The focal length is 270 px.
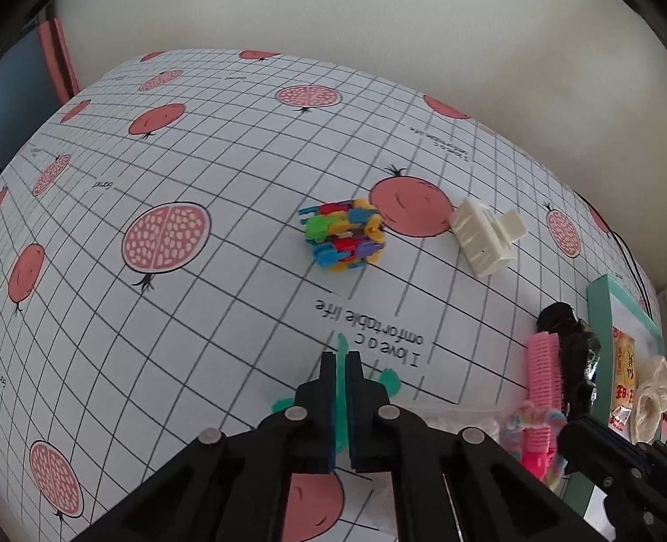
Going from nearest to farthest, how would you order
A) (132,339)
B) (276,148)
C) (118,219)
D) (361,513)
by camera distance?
(361,513)
(132,339)
(118,219)
(276,148)

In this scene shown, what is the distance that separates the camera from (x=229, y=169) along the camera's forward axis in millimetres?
195

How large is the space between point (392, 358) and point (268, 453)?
0.331 ft

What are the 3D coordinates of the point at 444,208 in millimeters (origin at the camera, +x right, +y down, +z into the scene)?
(89, -52, 204)

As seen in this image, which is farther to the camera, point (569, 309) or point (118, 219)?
point (118, 219)

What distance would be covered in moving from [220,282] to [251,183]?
0.268 ft

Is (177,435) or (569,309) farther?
(569,309)

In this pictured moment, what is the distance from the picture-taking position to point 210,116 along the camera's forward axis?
22.9 centimetres

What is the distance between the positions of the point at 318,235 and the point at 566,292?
0.24 m

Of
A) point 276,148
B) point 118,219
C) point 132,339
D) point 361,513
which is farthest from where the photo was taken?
point 276,148

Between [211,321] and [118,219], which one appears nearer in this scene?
[211,321]

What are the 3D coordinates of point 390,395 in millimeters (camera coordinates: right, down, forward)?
(31, 67, 134)

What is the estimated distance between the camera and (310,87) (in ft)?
0.89

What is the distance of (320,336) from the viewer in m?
0.15

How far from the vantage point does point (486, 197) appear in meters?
0.22

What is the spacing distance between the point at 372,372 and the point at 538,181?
1.030 feet

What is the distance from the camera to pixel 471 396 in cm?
13.9

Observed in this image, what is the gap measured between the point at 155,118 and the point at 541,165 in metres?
0.49

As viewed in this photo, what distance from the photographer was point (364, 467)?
0.207ft

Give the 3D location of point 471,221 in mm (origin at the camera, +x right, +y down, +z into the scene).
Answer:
(94, -36, 170)

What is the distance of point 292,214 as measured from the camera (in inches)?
7.13

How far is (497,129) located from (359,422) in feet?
1.51

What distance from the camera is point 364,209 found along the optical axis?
0.14 m
